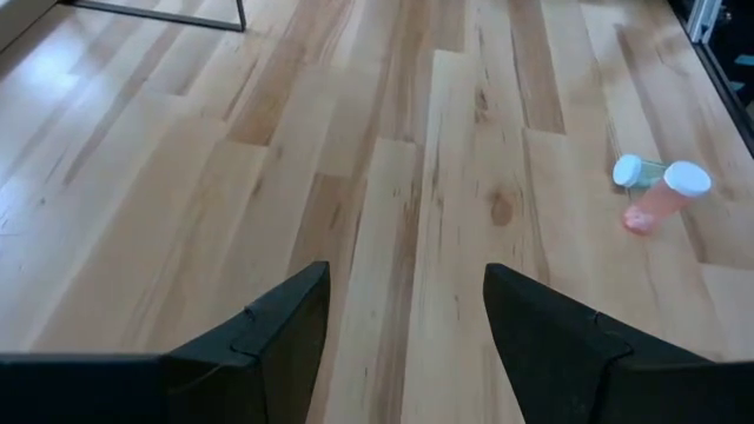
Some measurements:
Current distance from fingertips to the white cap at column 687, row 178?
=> 10.0 in
